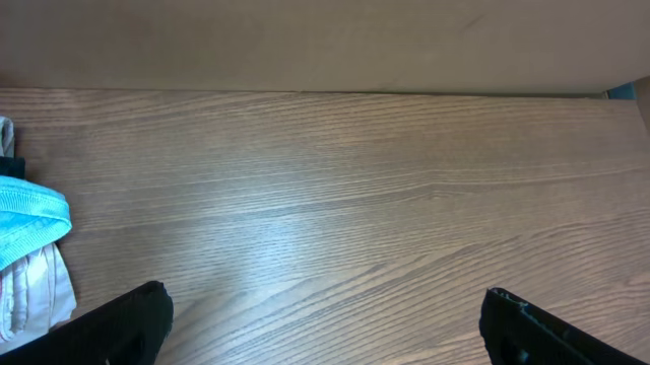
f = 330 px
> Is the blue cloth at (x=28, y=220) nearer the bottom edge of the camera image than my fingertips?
no
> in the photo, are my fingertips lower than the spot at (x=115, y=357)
no
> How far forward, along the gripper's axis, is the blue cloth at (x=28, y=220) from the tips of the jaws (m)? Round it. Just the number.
0.15
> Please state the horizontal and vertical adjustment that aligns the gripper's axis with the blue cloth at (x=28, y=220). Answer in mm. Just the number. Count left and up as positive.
(+236, -69)
